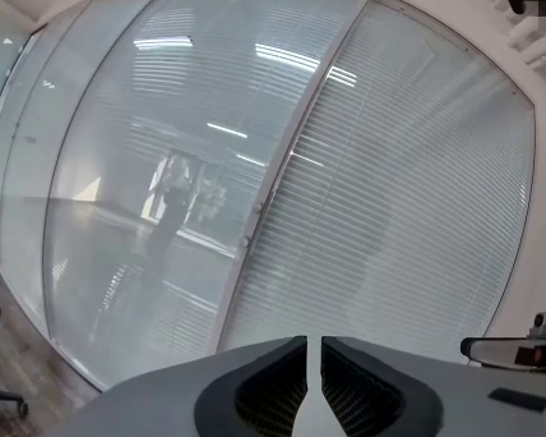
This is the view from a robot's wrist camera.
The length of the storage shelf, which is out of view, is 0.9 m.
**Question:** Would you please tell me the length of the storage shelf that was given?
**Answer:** The storage shelf is 0.9 m long.

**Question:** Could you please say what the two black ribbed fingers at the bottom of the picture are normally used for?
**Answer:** They are normally used for gripping and holding objects.

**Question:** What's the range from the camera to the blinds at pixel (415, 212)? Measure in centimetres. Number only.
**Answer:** 55.2

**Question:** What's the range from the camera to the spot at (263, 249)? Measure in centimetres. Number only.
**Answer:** 61.6

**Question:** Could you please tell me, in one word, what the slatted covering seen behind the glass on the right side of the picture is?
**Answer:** Blinds

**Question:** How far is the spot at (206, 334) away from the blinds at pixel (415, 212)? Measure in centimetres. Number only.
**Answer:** 86.3

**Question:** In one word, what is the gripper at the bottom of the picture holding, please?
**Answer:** Nothing

